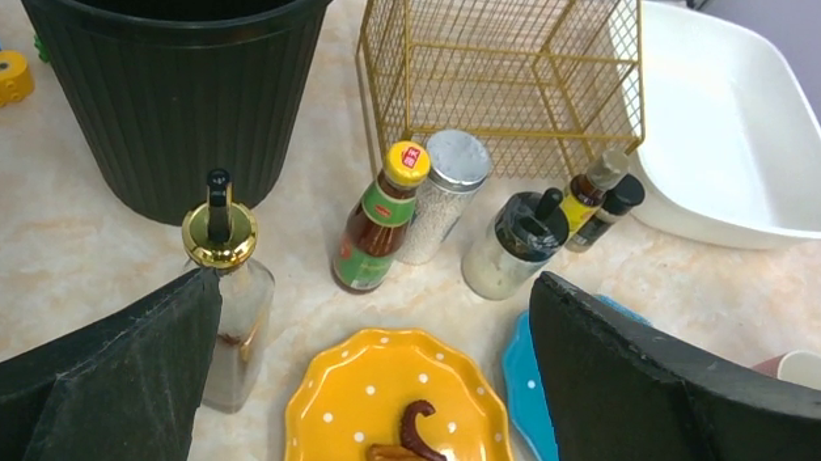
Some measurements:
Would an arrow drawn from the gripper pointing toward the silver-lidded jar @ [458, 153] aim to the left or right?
right
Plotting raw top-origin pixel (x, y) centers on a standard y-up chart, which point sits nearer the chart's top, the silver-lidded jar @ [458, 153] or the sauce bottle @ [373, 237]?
the sauce bottle
